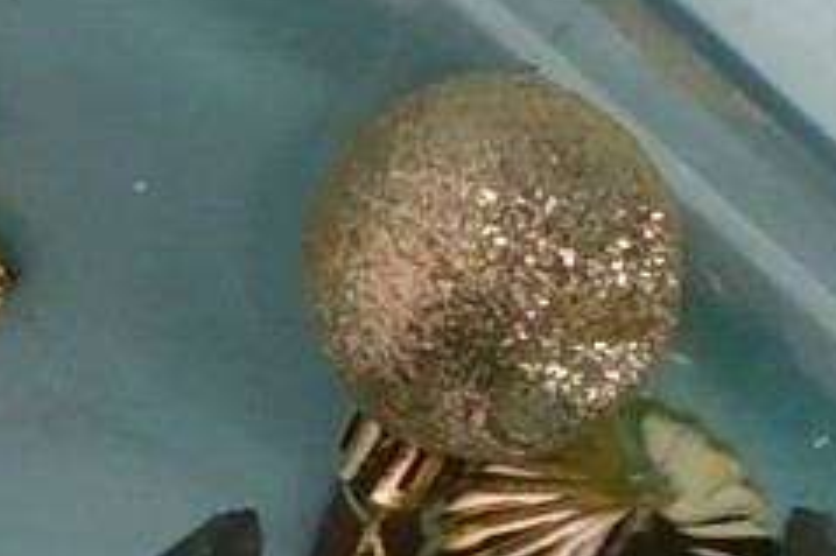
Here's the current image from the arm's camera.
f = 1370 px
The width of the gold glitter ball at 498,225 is 37 millimeters.
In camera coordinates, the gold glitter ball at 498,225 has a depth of 122 millimeters.
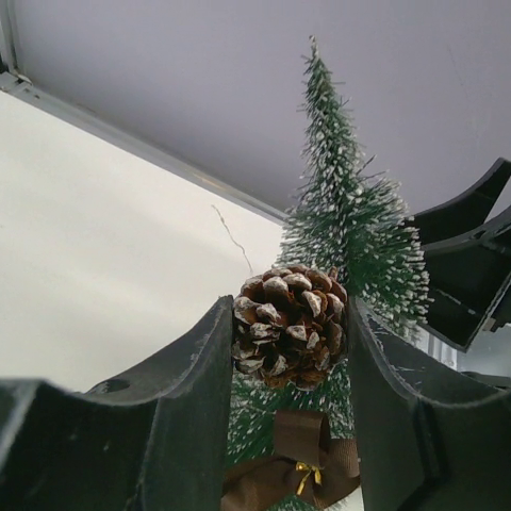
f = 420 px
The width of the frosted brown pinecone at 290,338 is 34 millimeters.
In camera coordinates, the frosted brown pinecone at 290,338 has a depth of 131 millimeters.
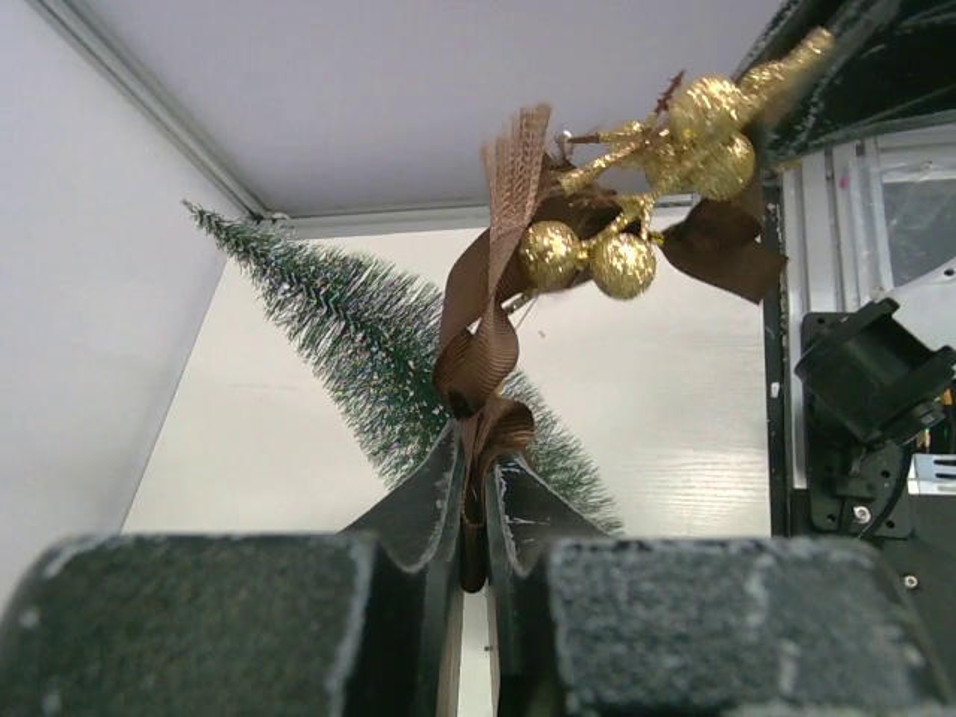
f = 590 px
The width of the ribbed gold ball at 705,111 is 17 millimeters.
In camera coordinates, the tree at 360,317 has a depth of 287 millimeters.
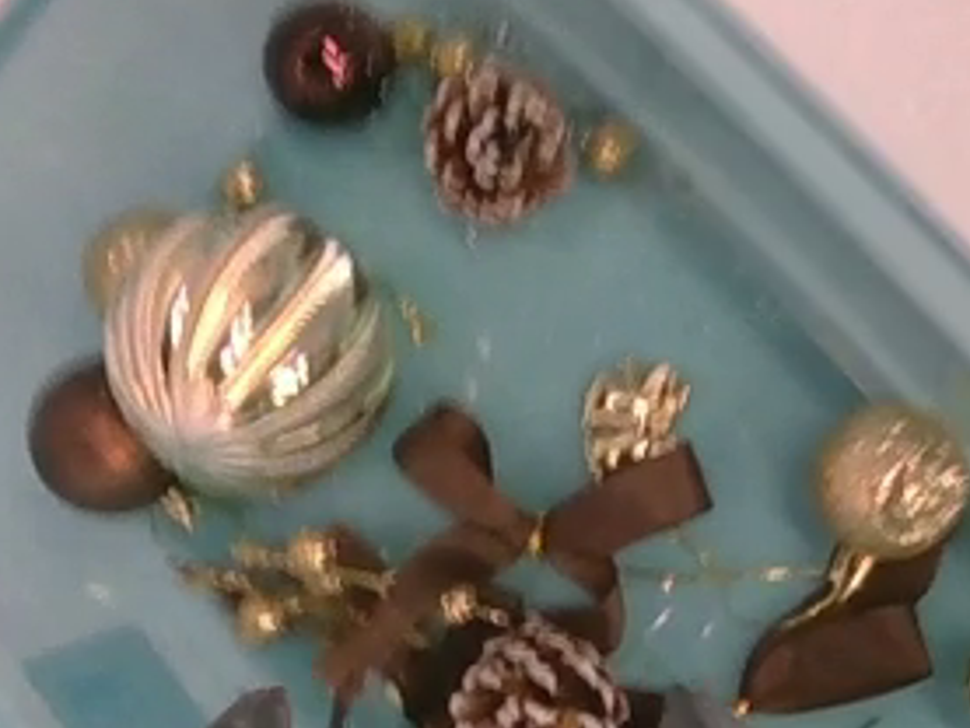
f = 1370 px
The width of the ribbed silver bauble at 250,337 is 70 millimeters.
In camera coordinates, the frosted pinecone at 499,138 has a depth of 348 millimeters.
